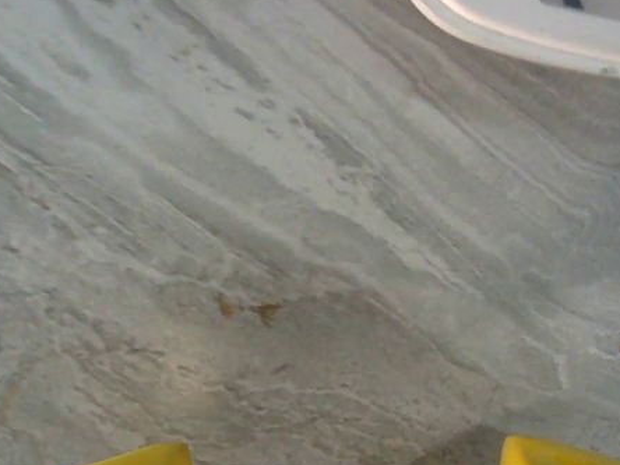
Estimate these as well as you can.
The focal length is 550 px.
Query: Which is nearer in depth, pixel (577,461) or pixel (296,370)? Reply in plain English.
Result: The nearer one is pixel (577,461).
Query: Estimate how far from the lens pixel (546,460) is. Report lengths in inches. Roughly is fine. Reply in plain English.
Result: The depth is 3 in.
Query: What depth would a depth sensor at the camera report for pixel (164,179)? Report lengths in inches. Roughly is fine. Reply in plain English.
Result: Approximately 4 in.
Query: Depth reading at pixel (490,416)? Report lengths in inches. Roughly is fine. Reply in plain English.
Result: The depth is 4 in.
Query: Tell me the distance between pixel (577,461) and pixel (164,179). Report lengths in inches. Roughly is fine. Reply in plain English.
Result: 3 in
